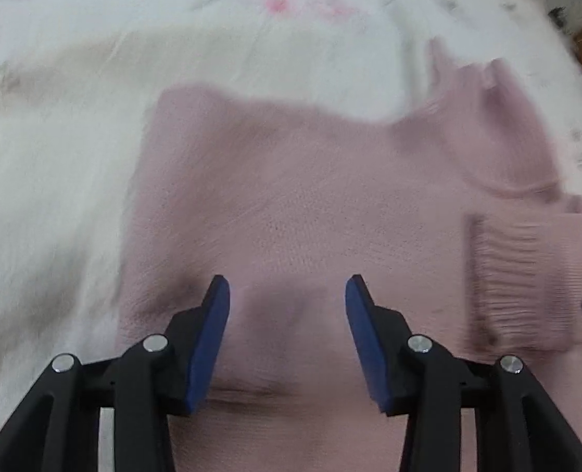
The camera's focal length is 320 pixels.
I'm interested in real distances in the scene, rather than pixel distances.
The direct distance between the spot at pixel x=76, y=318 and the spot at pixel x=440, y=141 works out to 9.6 inches.
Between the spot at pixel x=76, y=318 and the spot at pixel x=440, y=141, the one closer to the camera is the spot at pixel x=76, y=318.
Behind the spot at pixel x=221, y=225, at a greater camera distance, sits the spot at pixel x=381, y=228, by 1.2 inches.
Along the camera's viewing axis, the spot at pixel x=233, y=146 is 6.3 inches out.
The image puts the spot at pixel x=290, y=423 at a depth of 4.8 inches.
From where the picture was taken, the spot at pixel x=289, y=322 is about 5.4 inches away.
